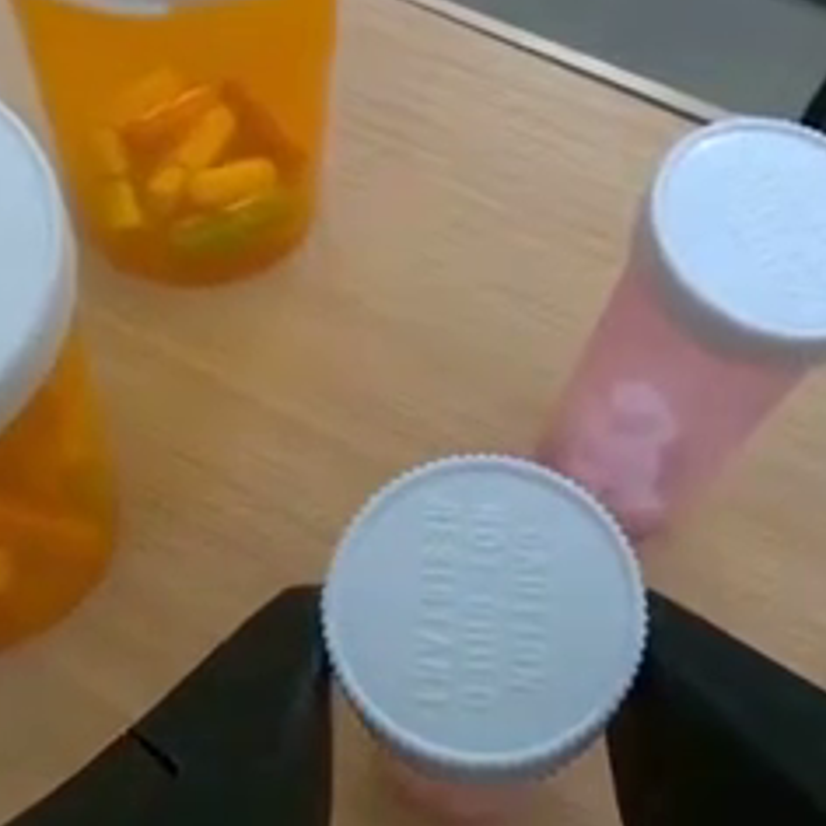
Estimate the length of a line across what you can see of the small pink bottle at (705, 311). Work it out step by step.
Actual size ≈ 2.2 cm
Edge pixels: (635, 241), (786, 392)
Size in pixels = √((786 - 635)² + (392 - 241)²) = 214 px
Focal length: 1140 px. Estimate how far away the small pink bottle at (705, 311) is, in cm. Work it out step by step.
Distance from the camera = focal length · actual size / size in pixels = 1140 · 2.2 / 214 = 11.7 cm
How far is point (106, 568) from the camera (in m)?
0.15
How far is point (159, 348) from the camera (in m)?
0.17
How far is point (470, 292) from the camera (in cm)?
17.8
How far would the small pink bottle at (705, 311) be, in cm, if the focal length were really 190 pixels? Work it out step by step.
Distance from the camera = focal length · actual size / size in pixels = 190 · 2.2 / 214 = 2.0 cm
